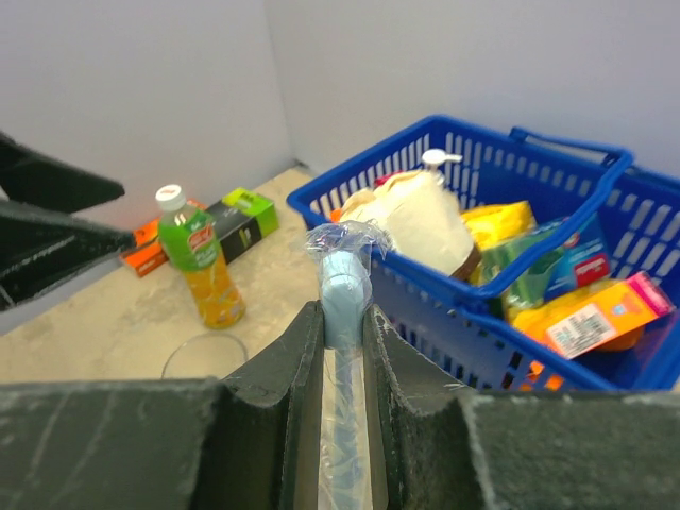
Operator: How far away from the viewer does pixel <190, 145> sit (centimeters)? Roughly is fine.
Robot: 78
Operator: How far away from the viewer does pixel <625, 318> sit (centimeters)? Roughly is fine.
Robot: 37
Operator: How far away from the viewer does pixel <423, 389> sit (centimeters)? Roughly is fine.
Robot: 7
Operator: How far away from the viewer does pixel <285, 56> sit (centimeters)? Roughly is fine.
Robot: 80
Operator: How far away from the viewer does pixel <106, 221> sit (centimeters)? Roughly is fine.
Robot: 73
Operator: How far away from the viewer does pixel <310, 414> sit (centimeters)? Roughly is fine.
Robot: 8
